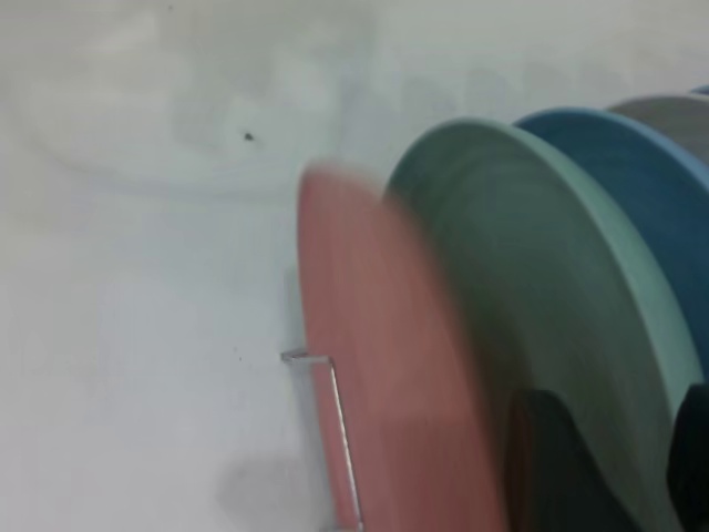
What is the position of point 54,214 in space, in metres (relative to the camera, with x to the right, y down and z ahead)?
(-0.147, -0.029, 0.340)

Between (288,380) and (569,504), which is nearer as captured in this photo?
(569,504)

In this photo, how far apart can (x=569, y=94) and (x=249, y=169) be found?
0.671 ft

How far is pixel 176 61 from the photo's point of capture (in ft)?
1.228

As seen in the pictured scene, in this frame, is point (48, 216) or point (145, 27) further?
point (145, 27)

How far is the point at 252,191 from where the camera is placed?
1.192ft

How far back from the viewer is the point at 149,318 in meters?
0.336

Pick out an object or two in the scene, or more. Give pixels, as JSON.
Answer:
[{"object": "rack wire", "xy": [345, 432]}, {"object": "plate", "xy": [377, 366]}]

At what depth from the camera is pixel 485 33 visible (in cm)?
41.9

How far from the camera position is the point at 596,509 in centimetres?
8.7

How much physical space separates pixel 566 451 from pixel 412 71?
0.335m

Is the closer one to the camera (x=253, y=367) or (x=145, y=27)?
(x=253, y=367)

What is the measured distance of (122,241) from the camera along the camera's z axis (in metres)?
0.343

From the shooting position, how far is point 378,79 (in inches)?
15.59

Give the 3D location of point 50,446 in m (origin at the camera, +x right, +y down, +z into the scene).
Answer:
(-0.137, 0.080, 0.313)

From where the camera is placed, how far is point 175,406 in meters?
0.328

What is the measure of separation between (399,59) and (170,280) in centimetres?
18.8

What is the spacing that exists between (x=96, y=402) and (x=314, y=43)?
23.0 cm
